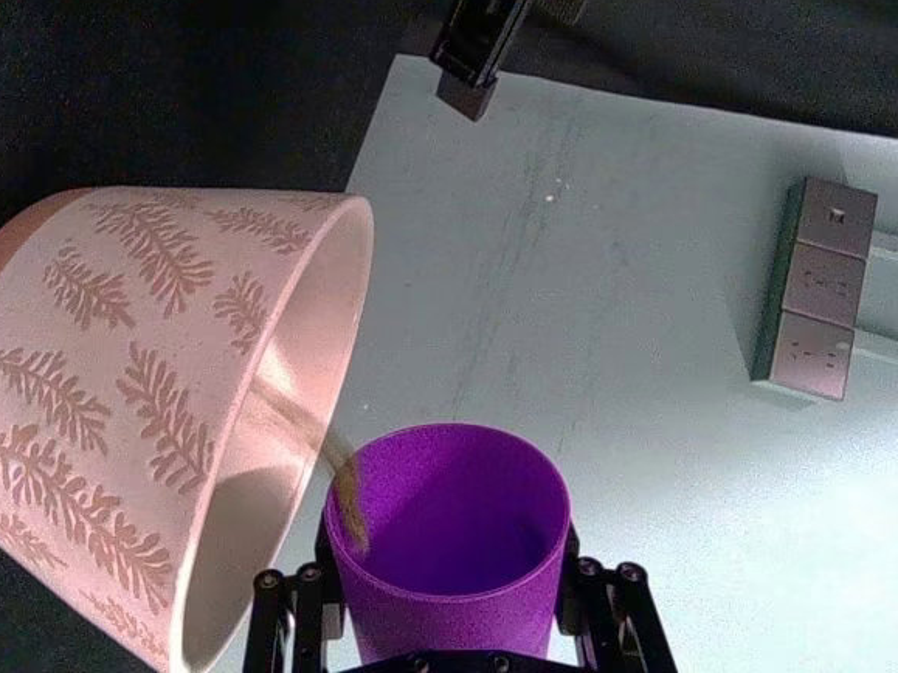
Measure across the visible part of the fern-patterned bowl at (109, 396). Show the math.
Real span ≈ 10.0 cm
Opposite edges: (46, 585), (207, 190)
Span in the image = √((207 - 46)² + (585 - 190)²) = 427 px
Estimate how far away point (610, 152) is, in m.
0.81
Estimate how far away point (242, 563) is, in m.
0.20
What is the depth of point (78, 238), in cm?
14.1
